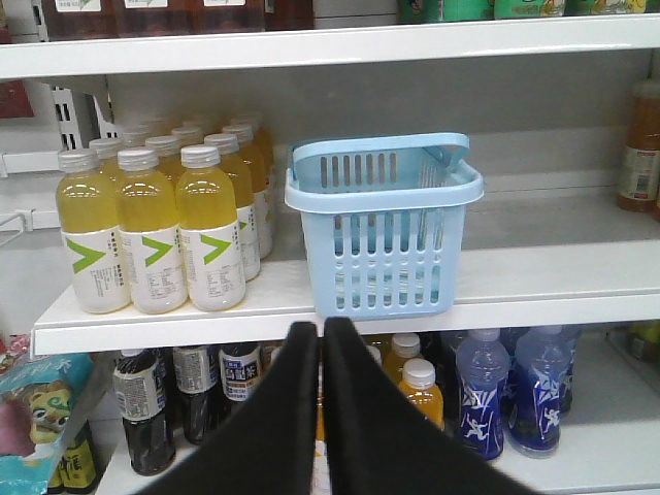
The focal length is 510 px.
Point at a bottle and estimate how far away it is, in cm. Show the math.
Location: (86, 193)
Opposite edges: (78, 149), (102, 313)
Size in pixels = sqrt((102 - 78)**2 + (313 - 149)**2) = 166 px
Physical size ~ 18.5 cm
Distance from the camera = focal length * physical size / size in pixels = 510 * 18.5 / 166 = 56.8 cm
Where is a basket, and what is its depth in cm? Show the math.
Location: (382, 201)
Opposite edges: (304, 232), (463, 222)
Size in pixels = sqrt((463 - 304)**2 + (232 - 222)**2) = 159 px
Physical size ~ 15.6 cm
Distance from the camera = focal length * physical size / size in pixels = 510 * 15.6 / 159 = 50.0 cm
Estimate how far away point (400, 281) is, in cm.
53.4
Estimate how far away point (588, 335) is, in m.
1.004
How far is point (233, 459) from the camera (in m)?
0.065
